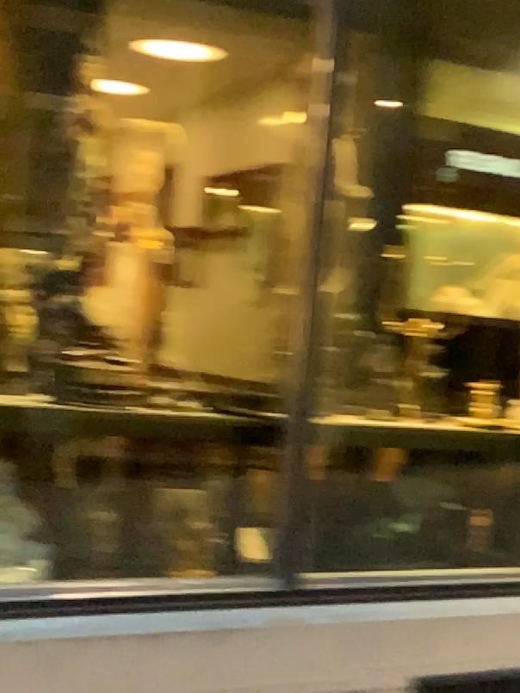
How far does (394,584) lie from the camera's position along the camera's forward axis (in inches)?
109

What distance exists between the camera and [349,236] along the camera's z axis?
2.99 m

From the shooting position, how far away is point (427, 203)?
10.4ft

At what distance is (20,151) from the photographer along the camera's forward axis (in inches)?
113

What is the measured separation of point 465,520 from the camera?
3.09 metres

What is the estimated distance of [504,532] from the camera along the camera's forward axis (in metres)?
3.12

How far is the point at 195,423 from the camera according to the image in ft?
8.51

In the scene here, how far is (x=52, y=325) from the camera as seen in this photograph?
273cm

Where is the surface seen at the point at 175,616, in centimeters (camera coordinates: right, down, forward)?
(-15, 47, 238)

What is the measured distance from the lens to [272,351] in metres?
2.55
